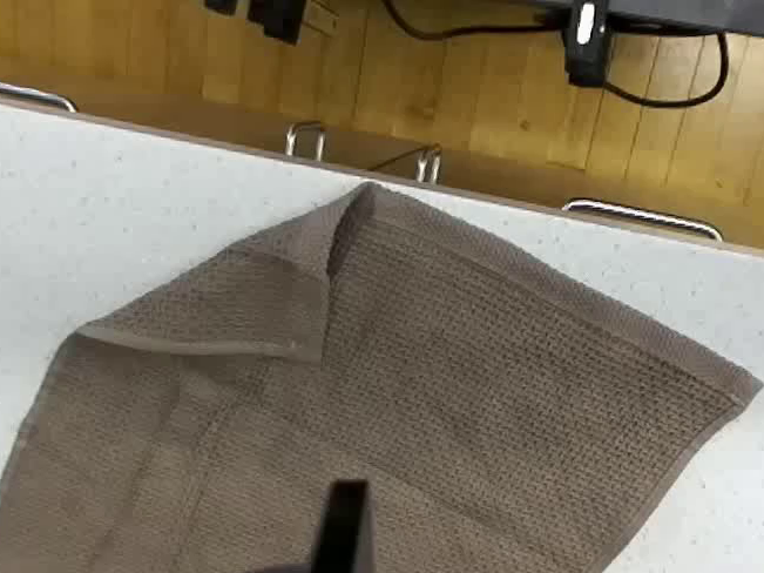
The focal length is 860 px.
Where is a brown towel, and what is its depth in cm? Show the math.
Pixel: (372, 348)
Opposite edges: (72, 337), (598, 572)
Size in the image = sqrt((598 - 72)**2 + (572 - 337)**2) = 576 px
Real size ~ 33.5 cm
Depth = focal length * real size / size in the image = 860 * 33.5 / 576 = 50.0 cm
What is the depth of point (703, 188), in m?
1.234
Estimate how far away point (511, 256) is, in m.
0.450
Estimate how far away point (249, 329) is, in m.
0.467
